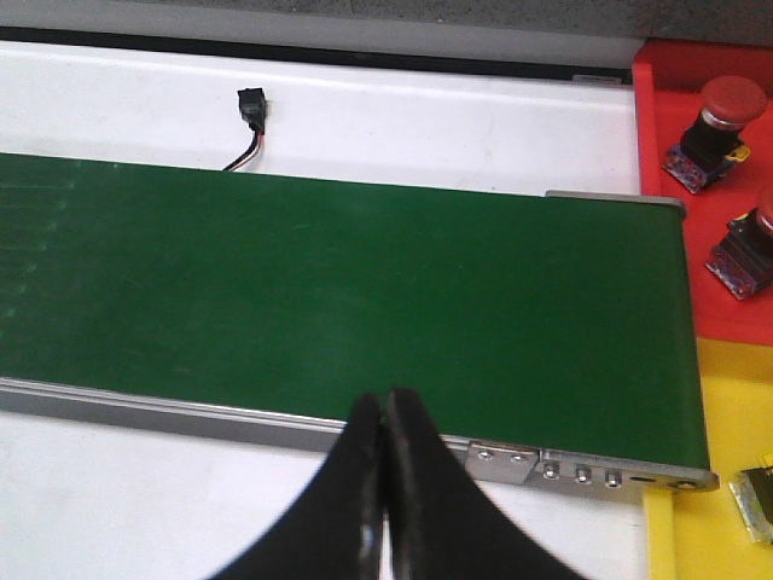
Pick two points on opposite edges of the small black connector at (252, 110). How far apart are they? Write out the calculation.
Actual size ≈ 3.4 cm
Opposite edges: (252, 88), (252, 128)
Size in the image = 128 − 88 = 40 px
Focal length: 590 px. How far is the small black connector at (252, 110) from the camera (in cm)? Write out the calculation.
Depth = focal length × actual size / size in the image = 590 × 3.4 / 40 = 50.1 cm
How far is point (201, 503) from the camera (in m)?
0.343
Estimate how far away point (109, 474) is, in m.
0.354
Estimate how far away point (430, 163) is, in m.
0.456
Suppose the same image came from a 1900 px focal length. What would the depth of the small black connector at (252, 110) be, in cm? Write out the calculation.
Depth = focal length × actual size / size in the image = 1900 × 3.4 / 40 = 161.5 cm
